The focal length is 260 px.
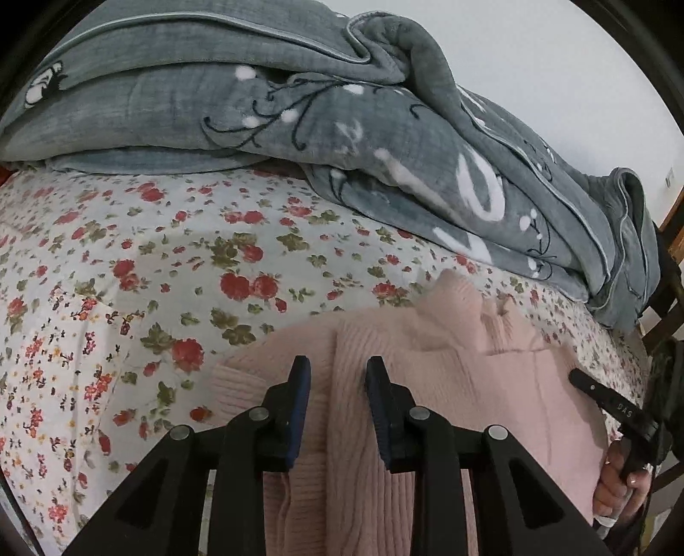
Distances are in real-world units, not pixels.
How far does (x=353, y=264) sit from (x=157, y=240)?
0.545 feet

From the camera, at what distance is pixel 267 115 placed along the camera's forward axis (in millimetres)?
185

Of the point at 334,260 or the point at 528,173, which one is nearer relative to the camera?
the point at 334,260

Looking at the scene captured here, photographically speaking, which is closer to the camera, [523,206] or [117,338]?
[117,338]

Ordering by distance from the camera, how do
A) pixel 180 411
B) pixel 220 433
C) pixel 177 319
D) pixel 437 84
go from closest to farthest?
pixel 220 433
pixel 180 411
pixel 177 319
pixel 437 84

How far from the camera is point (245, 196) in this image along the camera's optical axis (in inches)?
9.26

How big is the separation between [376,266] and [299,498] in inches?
7.44

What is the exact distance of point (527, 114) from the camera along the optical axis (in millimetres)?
401

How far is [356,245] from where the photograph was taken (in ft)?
0.781

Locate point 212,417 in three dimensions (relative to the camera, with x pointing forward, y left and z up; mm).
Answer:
(115, 65, -62)

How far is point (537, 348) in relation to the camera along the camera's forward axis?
0.752 feet

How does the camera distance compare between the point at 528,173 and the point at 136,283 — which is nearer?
the point at 136,283

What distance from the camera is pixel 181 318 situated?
14.1 cm

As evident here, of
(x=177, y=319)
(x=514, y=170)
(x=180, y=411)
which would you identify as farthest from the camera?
(x=514, y=170)

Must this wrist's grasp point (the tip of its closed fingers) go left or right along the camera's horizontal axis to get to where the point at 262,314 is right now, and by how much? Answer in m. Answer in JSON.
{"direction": "left", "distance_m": 0.049}

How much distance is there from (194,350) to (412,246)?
0.226 m

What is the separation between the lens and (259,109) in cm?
18.1

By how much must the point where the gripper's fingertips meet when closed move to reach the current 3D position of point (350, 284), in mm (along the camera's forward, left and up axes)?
(78, -10, 45)

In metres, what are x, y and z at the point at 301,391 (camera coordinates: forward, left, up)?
(0.098, 0.014, -0.037)

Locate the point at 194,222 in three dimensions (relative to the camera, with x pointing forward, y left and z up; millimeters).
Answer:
(195, 122, 65)

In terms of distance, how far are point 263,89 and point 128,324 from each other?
0.710ft

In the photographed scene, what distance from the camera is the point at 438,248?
0.926ft

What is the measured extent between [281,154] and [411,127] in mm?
126

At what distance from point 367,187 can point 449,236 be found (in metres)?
0.108

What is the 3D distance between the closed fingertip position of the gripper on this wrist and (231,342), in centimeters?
6.6

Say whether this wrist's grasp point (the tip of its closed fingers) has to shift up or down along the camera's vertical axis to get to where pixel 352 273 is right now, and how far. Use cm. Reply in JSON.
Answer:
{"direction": "up", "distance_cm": 5.4}

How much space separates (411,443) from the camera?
0.232 ft
